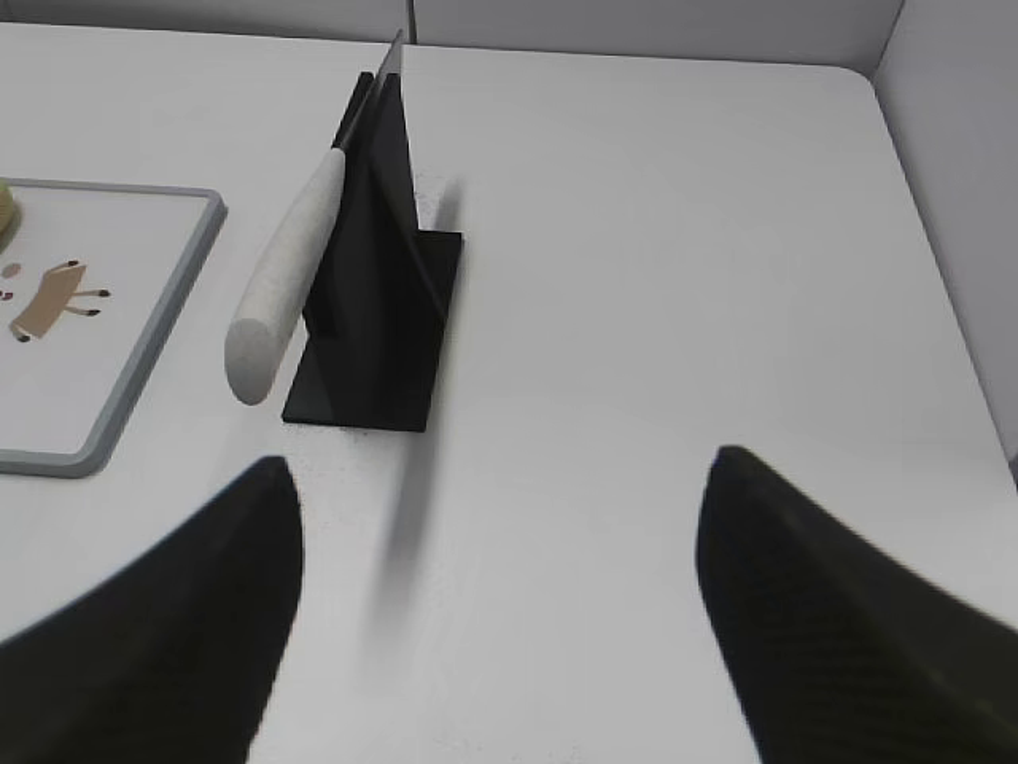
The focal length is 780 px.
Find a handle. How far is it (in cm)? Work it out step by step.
Location: (260, 333)
Edges: (258, 262), (311, 283)
Apparent size = sqrt((311 - 258)^2 + (283 - 262)^2) = 57 px
Real size ≈ 2.1 cm
Distance = focal length * real size / apparent size = 780 * 2.1 / 57 = 28.7 cm
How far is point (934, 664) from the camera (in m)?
0.067
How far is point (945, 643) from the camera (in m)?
0.070
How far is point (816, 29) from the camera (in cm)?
63.5
